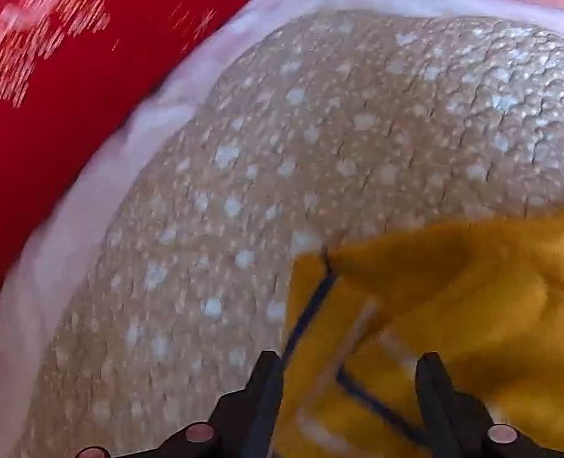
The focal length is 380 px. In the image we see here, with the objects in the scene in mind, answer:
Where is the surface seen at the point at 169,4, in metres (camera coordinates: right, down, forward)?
(-0.115, -0.212, 0.301)

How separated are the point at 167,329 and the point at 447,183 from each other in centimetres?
18.0

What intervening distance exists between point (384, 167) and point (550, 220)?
3.90 inches

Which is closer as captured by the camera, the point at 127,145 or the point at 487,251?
the point at 487,251

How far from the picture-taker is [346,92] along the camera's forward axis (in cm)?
25.3

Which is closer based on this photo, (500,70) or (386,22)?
(500,70)

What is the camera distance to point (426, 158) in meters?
0.205

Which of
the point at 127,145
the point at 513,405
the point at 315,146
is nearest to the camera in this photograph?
the point at 513,405

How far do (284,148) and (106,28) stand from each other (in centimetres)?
20.1

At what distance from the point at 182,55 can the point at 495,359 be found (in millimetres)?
374

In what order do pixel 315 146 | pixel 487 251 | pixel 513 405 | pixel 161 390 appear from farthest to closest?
pixel 315 146 > pixel 161 390 > pixel 487 251 > pixel 513 405

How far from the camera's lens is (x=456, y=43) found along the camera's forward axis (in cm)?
24.6

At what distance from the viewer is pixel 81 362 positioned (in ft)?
0.720

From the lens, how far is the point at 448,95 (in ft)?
0.738

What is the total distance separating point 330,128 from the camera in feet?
0.787

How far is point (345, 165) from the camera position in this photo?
22.2 cm

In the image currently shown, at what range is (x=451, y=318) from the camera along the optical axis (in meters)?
0.130

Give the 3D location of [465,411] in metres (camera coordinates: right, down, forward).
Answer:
(0.042, 0.044, 0.074)

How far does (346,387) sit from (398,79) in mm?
210

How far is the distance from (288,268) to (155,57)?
0.256 metres

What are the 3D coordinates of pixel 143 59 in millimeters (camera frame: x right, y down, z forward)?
(-135, -158, 312)

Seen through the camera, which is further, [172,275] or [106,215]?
[106,215]

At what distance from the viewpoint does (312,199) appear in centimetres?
21.7
